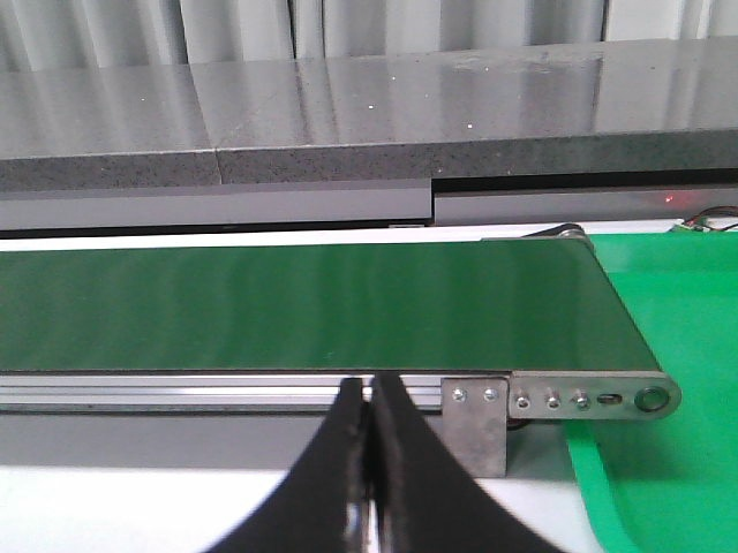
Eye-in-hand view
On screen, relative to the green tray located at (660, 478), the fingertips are higher.
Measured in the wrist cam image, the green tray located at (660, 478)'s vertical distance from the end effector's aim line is 14.4 cm down.
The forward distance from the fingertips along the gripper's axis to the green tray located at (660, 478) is 14.9 cm.
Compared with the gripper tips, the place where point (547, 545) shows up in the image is lower.
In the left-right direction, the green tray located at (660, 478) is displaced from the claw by 15.3 cm to the right.
